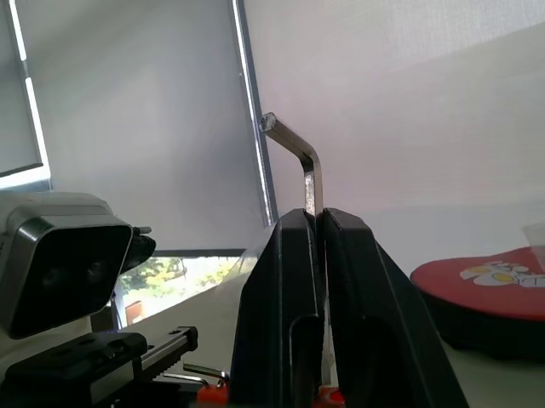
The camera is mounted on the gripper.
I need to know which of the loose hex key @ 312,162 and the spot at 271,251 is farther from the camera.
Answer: The loose hex key @ 312,162 is further.
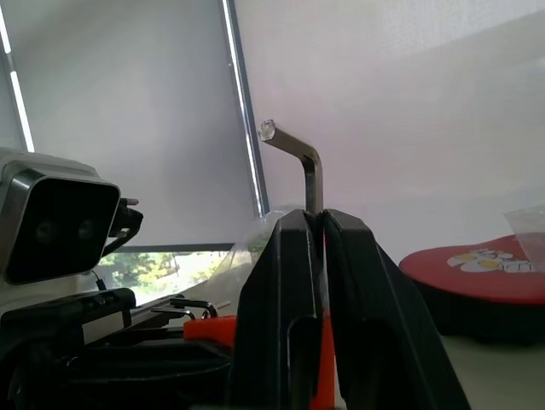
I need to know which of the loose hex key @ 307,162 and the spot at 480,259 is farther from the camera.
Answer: The spot at 480,259 is further.
